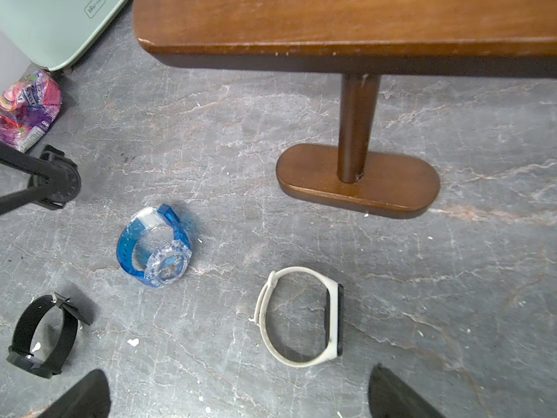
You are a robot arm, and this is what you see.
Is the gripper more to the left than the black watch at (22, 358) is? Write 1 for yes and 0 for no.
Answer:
0
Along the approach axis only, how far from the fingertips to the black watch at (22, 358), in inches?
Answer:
around 3.8 in
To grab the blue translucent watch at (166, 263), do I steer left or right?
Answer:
left
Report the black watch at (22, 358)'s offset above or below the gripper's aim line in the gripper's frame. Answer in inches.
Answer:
4.3 in down
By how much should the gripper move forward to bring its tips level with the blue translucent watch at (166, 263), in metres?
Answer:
around 0.131 m
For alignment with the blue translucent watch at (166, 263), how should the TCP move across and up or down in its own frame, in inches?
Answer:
2.5 in to the left; 1.6 in down
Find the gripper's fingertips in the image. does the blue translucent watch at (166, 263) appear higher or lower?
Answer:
higher
